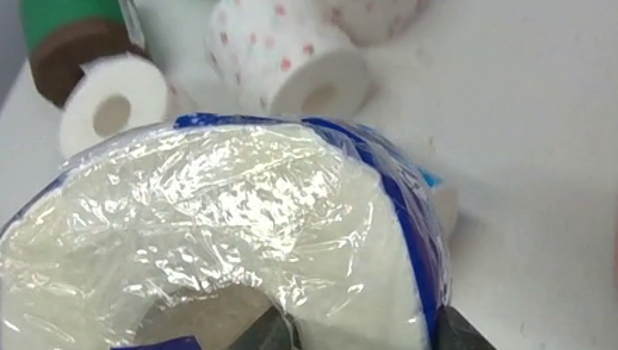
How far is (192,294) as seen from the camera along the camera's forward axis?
0.14 meters

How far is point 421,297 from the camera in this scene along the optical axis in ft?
0.41

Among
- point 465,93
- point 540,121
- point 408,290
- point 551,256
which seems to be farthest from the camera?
point 465,93

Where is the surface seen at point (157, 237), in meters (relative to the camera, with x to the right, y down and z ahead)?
(-0.033, 0.014, 0.137)

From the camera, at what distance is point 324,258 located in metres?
0.13

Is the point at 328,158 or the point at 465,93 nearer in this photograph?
the point at 328,158

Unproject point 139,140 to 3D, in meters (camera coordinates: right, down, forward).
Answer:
(-0.037, -0.007, 0.142)

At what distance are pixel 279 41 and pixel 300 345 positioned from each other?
0.42 metres

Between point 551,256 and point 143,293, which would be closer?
point 143,293

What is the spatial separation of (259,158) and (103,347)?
0.06m

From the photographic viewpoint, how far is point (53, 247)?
0.464 ft

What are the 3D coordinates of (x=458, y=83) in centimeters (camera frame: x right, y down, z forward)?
(14.0, -8.5, 56.4)

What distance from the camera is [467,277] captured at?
493 millimetres

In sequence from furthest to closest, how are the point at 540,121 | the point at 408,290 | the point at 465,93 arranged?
the point at 465,93 → the point at 540,121 → the point at 408,290

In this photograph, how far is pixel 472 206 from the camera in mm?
515

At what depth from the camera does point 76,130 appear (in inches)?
21.82

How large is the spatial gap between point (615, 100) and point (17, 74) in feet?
2.35

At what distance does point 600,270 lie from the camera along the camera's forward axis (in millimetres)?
455

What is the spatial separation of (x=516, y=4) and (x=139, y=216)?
0.52m

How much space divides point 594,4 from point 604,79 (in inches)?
3.06

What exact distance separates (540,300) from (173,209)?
0.40 m

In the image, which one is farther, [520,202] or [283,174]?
[520,202]

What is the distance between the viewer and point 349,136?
0.14 meters
